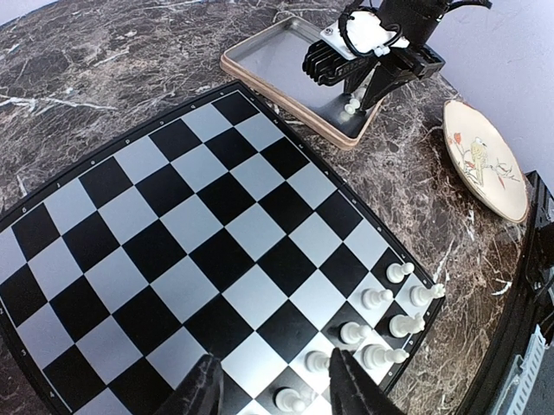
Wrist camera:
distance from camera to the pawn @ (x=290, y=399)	16 centimeters
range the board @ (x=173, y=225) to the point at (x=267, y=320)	9 centimeters
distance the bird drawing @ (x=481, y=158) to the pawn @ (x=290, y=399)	40 centimeters
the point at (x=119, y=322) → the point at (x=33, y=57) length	31 centimeters
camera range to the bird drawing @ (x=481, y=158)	35 centimeters
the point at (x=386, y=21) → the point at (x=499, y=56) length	39 centimeters
